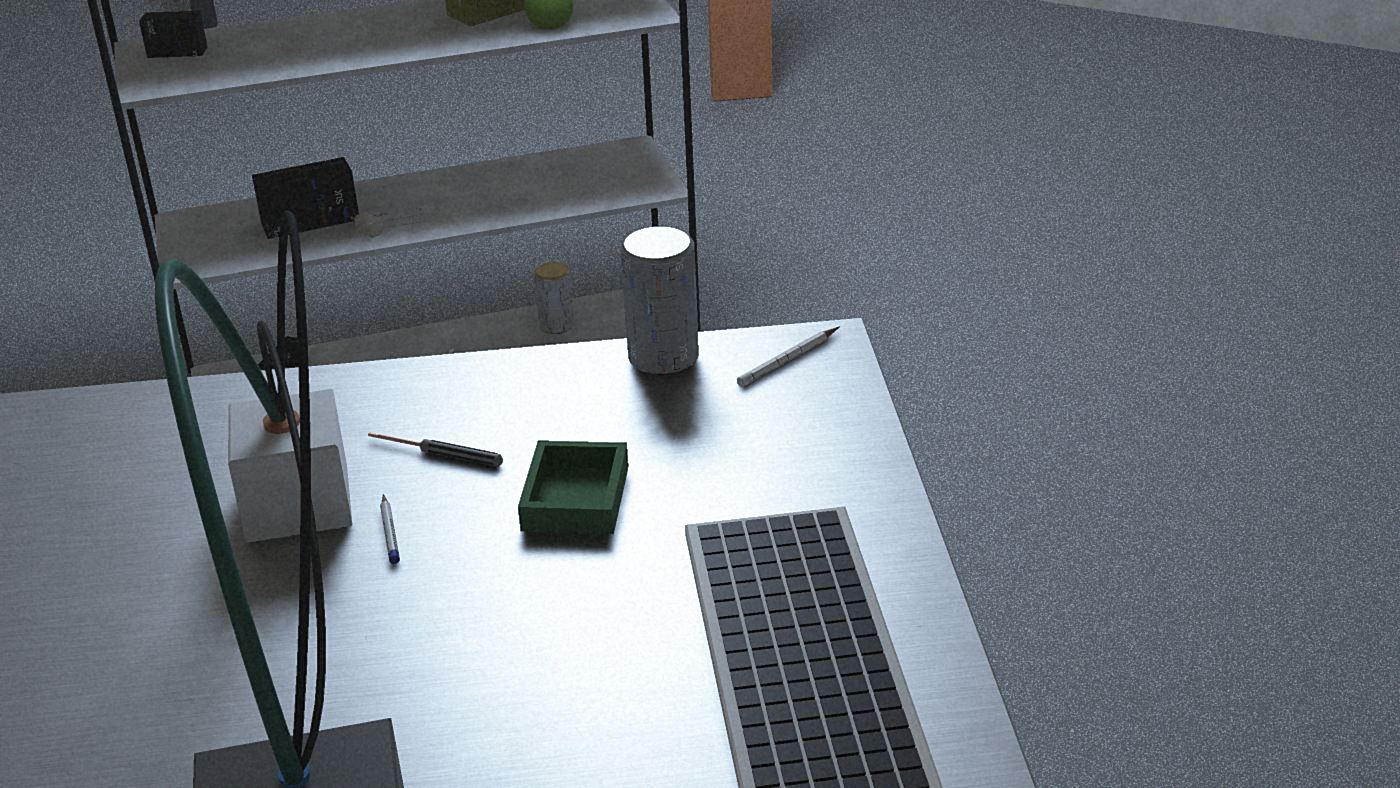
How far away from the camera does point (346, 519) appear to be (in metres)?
1.398

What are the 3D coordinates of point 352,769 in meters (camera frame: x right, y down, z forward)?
(-0.212, 0.229, 1.056)

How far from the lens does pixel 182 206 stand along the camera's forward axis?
3766 mm

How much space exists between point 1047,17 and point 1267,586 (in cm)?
230.9

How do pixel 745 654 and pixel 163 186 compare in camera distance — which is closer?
pixel 745 654

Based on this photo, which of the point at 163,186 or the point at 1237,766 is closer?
the point at 1237,766

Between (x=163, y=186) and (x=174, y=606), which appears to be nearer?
(x=174, y=606)

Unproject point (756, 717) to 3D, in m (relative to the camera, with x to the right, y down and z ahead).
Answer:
(0.039, 0.221, 1.180)

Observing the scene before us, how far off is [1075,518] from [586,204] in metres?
0.979

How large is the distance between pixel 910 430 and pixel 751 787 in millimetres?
1858

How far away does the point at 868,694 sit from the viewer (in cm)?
119.5

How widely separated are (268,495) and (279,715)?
0.399 m

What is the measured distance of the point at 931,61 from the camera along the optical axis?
428.8 centimetres

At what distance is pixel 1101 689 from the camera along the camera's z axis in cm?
240.4

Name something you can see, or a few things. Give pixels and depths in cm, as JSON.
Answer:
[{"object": "pencil", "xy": [784, 357], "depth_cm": 158.2}, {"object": "can", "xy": [660, 300], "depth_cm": 153.1}]

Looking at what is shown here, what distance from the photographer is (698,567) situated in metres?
1.323

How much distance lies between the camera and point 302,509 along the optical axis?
1003 mm

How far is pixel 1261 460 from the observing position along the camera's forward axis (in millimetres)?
2840
